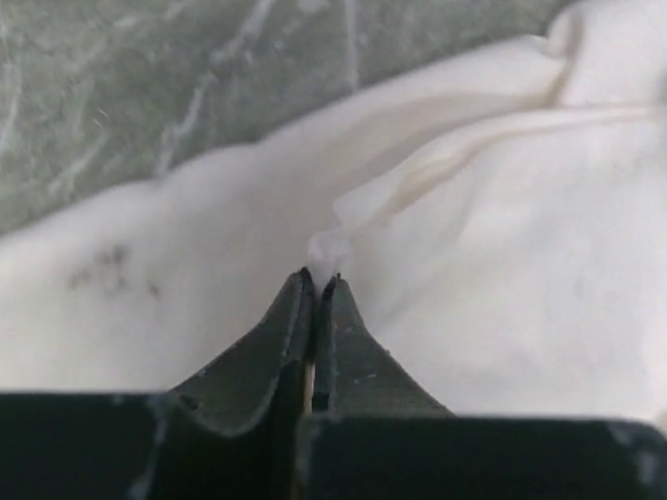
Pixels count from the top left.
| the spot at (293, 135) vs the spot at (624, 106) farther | spot at (624, 106) |
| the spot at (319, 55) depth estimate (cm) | 18 |
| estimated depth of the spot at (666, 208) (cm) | 22 |
